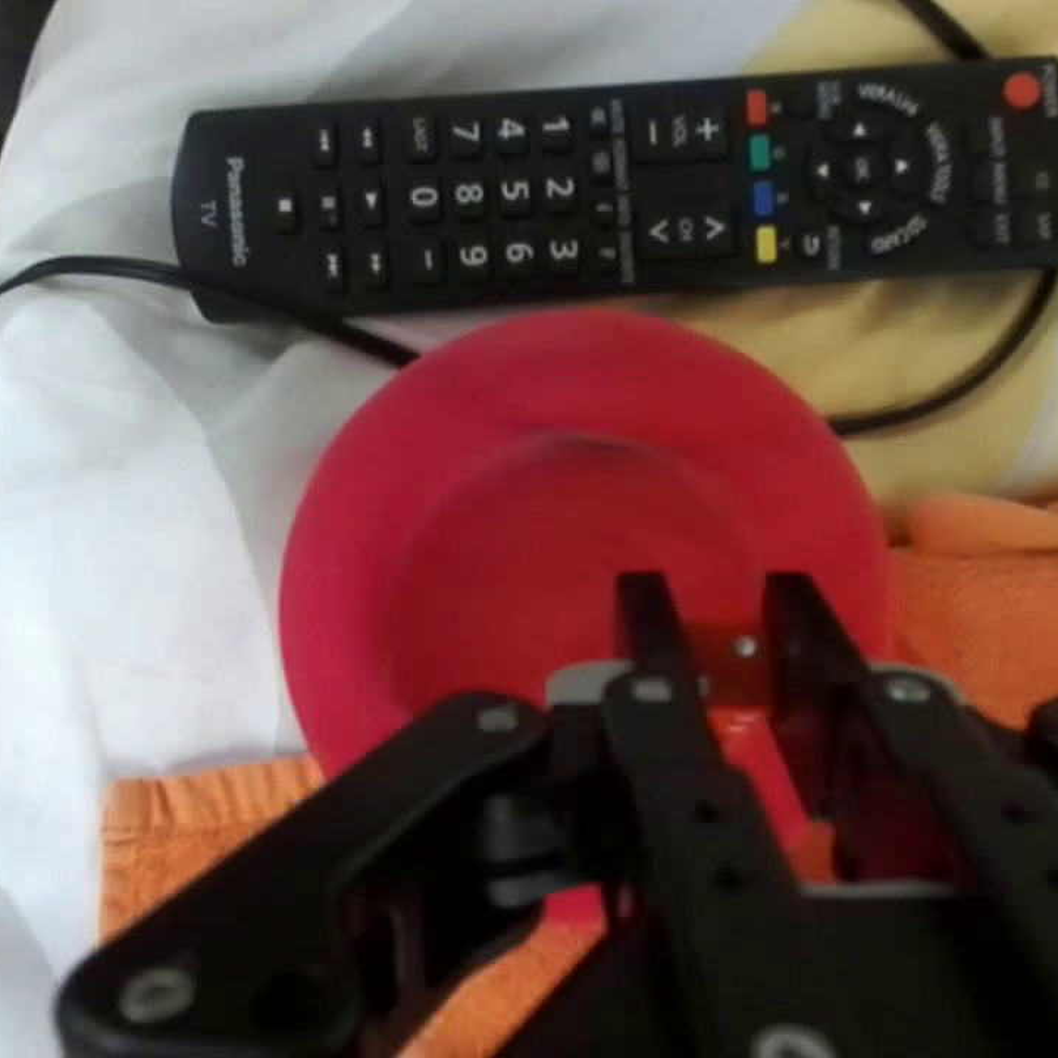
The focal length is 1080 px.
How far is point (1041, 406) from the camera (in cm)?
26.1
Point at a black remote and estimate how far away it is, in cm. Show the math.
Location: (895, 171)
Edges: (621, 85), (634, 293)
Size in the image = √((634 − 621)² + (293 − 85)²) = 208 px
Physical size ≈ 4.9 cm
Depth = focal length × physical size ÷ size in the image = 1080 × 4.9 ÷ 208 = 25.4 cm
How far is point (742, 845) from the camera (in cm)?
9.2
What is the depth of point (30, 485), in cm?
25.6
